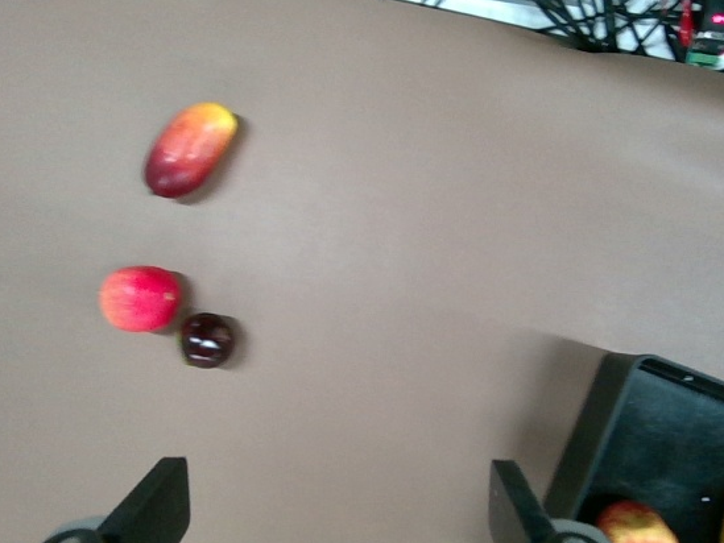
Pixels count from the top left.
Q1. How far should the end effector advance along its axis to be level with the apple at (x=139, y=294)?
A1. Approximately 37.3 centimetres.

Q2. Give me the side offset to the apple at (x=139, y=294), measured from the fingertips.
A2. Looks like 23.3 centimetres to the left.

